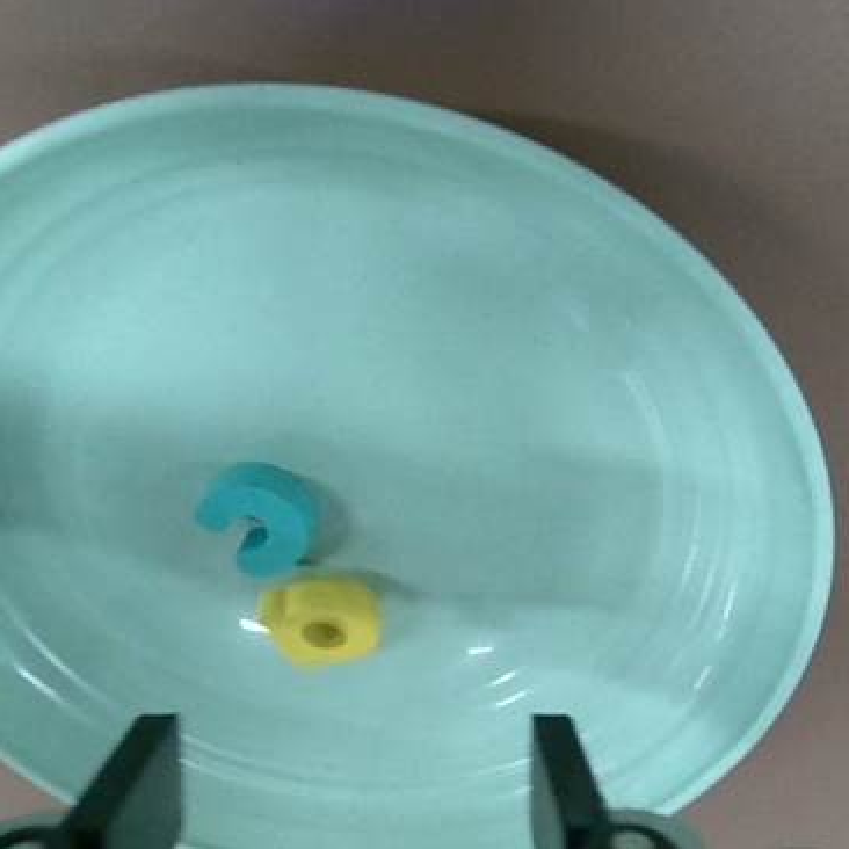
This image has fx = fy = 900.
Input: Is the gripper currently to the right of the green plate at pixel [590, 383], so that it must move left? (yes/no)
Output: No.
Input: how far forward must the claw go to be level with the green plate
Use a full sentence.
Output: Moving straight along its axis, the tool tip reaches the level of the green plate after 0.5 inches.
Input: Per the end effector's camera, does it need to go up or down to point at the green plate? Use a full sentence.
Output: From the wrist cam's viewpoint, getting the tool on the green plate means going up.
